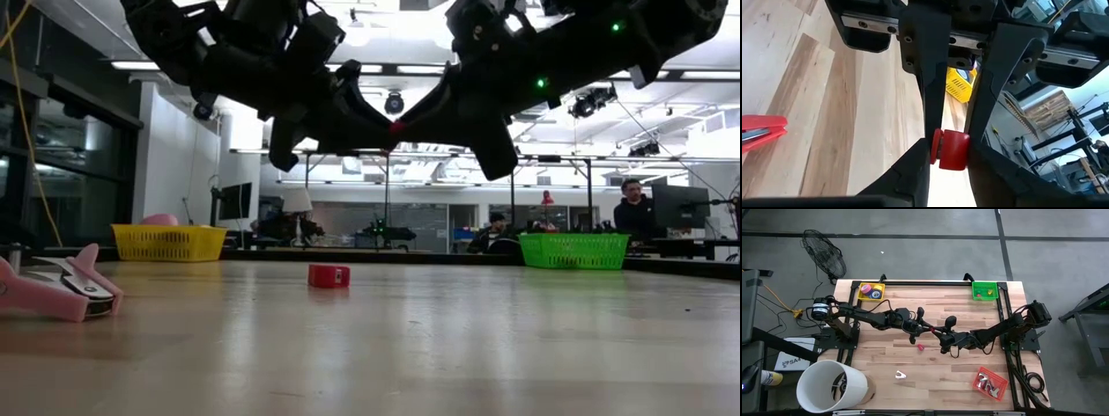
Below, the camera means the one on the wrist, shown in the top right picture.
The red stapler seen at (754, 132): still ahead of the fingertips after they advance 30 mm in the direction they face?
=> yes
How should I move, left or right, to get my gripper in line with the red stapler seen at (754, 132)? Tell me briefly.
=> Relative to the gripper, the red stapler seen at (754, 132) is on the left.
